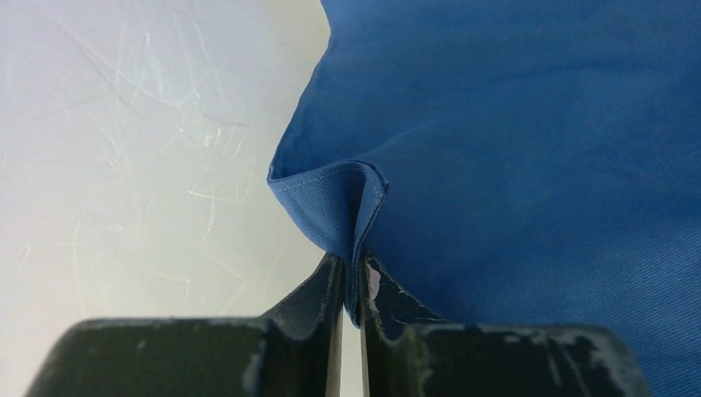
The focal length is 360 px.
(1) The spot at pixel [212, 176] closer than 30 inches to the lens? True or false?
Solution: True
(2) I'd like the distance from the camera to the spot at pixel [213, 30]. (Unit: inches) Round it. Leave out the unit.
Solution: 14
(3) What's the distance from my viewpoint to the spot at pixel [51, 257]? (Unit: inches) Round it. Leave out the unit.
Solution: 11
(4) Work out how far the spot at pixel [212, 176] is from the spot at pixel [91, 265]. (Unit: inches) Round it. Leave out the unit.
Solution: 5
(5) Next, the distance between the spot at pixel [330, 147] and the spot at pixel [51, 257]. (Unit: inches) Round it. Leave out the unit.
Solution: 9
